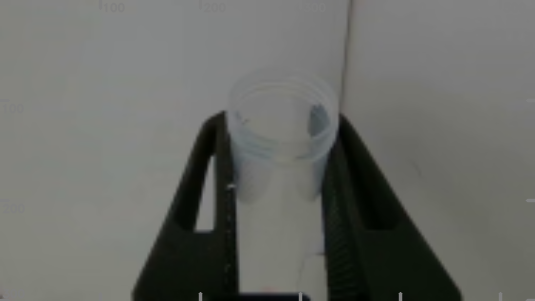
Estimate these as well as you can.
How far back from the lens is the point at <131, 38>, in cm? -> 27.8 cm.
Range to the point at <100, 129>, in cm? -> 31.0 cm.
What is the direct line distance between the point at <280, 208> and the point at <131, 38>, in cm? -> 20.1 cm.
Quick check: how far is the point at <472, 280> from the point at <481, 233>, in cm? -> 4.5 cm.
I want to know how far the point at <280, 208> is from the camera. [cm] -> 16.0 cm.
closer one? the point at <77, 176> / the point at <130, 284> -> The point at <77, 176>.
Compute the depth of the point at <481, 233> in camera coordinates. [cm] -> 26.9 cm.
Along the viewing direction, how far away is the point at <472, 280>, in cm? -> 28.8 cm.
